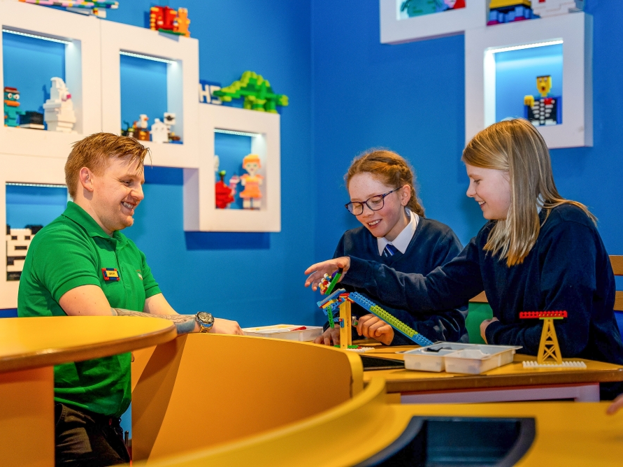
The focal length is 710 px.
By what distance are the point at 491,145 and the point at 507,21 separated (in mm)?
1716

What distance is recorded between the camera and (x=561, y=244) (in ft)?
6.02

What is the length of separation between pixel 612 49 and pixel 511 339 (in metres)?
1.97

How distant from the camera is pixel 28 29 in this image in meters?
2.88

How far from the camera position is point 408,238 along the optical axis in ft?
8.71

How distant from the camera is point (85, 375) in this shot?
6.42 feet

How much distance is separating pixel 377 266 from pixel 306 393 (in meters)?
1.02

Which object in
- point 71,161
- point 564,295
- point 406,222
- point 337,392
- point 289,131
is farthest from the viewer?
point 289,131

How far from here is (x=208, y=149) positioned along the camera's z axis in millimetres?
3635

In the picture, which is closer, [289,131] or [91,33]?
[91,33]

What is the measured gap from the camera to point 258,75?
13.1 ft

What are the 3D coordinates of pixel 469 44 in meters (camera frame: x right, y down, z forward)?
(0.80, -0.96, 3.59)

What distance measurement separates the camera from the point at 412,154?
13.2ft

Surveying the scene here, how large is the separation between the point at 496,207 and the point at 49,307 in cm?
130

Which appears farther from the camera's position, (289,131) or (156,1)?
(289,131)

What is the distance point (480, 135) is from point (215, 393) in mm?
1095

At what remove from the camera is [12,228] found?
9.85 feet

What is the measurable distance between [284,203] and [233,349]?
290 cm

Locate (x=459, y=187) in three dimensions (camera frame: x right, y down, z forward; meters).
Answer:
(0.79, -0.25, 3.81)

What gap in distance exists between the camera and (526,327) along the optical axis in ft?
6.19

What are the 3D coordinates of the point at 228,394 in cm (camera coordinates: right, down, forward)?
(-17, 33, 145)

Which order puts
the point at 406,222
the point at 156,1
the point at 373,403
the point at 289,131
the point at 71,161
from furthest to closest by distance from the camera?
the point at 289,131
the point at 156,1
the point at 406,222
the point at 71,161
the point at 373,403

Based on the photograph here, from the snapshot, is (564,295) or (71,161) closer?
(564,295)
